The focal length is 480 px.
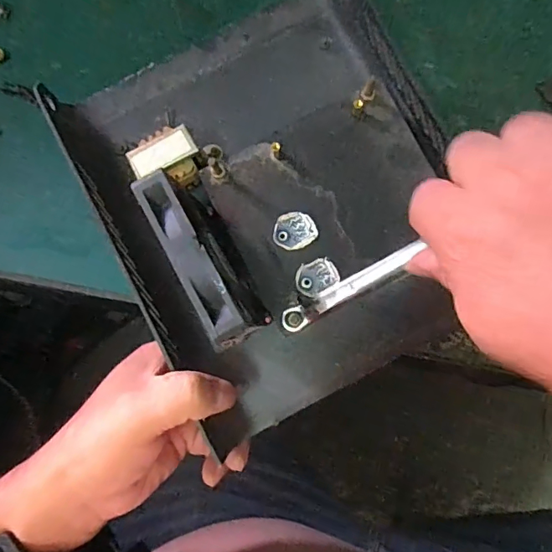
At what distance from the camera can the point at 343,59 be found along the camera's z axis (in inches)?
11.47

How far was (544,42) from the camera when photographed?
0.352m

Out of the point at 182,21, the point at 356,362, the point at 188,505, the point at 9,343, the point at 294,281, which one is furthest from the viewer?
the point at 9,343

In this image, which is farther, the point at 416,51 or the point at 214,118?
the point at 416,51

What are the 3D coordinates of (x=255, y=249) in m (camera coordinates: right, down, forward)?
(-0.010, -0.014, 0.250)

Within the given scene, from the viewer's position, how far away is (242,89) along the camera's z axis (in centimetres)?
29.8

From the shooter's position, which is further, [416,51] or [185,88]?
[416,51]

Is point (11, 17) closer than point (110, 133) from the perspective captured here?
No

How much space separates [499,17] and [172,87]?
0.256 m

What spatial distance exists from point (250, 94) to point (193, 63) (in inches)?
1.61

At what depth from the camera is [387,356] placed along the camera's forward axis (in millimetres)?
272

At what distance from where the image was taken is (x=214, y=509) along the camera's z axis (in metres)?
0.449

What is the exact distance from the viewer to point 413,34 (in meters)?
0.354

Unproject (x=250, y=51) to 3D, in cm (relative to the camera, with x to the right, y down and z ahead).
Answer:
(-1.5, -13.9, 30.0)

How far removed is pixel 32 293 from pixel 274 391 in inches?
29.65

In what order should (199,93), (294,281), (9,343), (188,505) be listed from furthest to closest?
(9,343), (188,505), (199,93), (294,281)

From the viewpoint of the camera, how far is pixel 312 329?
0.920ft

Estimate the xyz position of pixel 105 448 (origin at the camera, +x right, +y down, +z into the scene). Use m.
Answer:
(-0.077, 0.078, 0.220)

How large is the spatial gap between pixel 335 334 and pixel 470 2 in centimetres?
28.6

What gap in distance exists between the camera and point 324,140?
0.254 metres

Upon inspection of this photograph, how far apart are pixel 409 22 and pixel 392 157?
17.2 centimetres

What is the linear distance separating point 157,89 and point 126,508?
0.796ft

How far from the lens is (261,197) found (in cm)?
25.4
